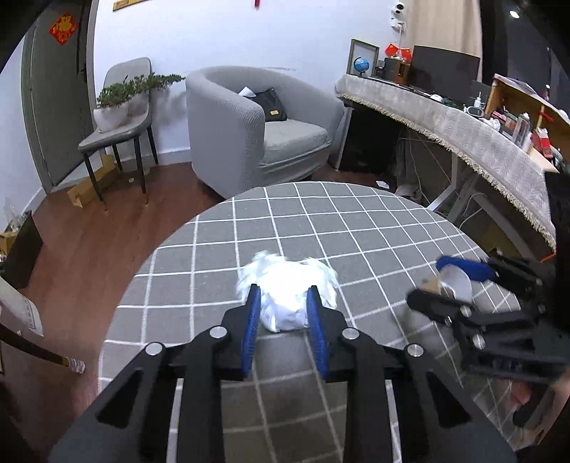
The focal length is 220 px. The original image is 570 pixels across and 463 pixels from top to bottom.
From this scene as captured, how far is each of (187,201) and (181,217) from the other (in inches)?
5.29

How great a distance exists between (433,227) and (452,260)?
5.30 inches

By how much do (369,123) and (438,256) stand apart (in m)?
1.35

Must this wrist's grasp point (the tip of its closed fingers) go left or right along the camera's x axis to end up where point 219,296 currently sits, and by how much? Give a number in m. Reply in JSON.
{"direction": "left", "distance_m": 0.049}

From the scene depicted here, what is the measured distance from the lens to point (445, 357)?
0.424 feet

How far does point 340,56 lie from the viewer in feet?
3.58

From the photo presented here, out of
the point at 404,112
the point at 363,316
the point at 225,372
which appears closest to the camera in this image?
the point at 225,372

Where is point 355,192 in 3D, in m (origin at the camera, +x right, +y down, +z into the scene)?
(0.101, -0.061, 0.293)

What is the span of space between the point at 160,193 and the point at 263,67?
1010 millimetres

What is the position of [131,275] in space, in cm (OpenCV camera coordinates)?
(-60.5, 15.9, 71.4)

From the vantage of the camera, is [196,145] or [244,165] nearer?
[244,165]

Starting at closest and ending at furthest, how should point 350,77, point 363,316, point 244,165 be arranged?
point 363,316
point 244,165
point 350,77

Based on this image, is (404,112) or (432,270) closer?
(432,270)

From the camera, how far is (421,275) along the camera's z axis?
0.20m

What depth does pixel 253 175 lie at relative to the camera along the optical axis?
31.62 inches

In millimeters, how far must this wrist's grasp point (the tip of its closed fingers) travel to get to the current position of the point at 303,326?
32

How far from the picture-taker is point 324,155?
1.14 metres

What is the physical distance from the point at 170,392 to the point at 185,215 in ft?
3.43

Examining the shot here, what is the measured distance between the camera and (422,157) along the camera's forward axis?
46.70 inches

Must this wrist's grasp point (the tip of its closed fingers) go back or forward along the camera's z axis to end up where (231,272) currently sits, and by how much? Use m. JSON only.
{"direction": "forward", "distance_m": 0.049}

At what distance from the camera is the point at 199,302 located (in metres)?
0.16

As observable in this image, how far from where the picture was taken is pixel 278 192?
0.27 m

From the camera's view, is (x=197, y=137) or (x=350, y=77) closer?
(x=197, y=137)

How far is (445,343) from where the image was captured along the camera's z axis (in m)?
0.14

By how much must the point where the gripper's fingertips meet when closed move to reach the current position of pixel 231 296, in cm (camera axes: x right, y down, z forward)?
(-4.0, 1.2, 3.3)

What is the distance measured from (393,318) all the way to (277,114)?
117.3cm

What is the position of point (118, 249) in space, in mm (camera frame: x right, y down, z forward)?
(-754, 60, 794)
